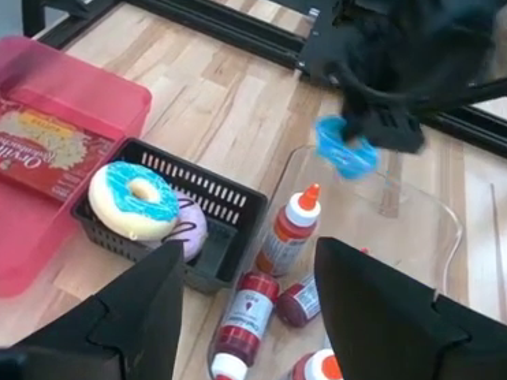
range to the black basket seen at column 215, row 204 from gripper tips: 34.7 centimeters
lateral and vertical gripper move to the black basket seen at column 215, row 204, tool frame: 1.1 centimeters left, then 12.3 centimeters down
